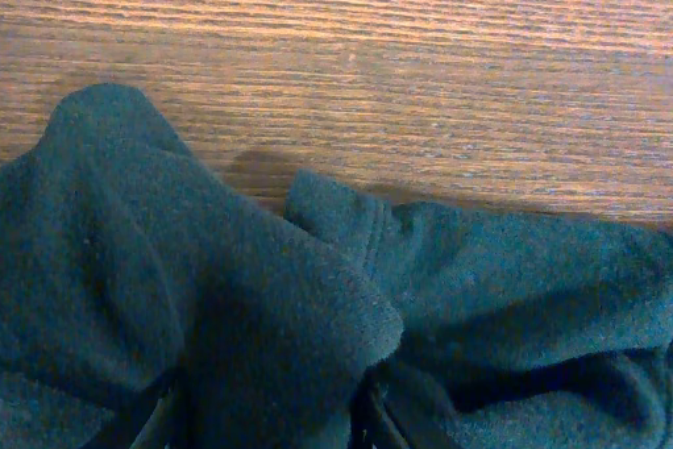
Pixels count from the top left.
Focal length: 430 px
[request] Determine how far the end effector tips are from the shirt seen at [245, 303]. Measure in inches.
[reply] About 0.9 inches.
